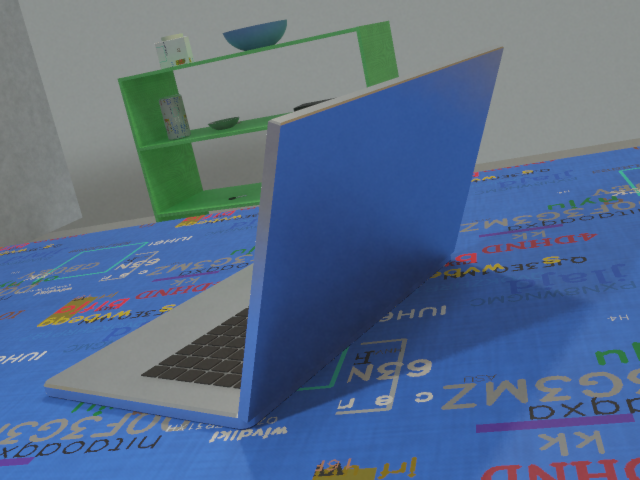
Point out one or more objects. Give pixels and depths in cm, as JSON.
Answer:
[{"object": "laptop", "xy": [317, 251], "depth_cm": 46.8}]

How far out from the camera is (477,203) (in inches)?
35.85

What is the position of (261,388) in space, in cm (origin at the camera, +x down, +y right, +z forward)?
(9.4, -3.7, 47.1)

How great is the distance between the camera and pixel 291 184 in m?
0.411

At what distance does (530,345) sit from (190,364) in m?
0.252

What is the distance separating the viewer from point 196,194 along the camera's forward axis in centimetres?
236.5

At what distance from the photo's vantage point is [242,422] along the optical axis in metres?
0.476

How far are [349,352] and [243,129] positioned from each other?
4.958ft

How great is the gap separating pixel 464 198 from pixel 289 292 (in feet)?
0.944

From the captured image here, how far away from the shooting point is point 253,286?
1.406 ft

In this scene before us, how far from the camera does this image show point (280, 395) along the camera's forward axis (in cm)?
49.9

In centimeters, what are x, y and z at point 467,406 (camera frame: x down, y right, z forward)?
(10.1, 8.9, 45.0)

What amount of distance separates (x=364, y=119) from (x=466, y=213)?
44.5 cm

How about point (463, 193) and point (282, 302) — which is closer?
point (282, 302)

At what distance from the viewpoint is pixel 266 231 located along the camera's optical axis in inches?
16.10

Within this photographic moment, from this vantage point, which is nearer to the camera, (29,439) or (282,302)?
(282,302)

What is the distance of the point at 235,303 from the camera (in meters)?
0.692

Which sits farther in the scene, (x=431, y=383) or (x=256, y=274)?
(x=431, y=383)
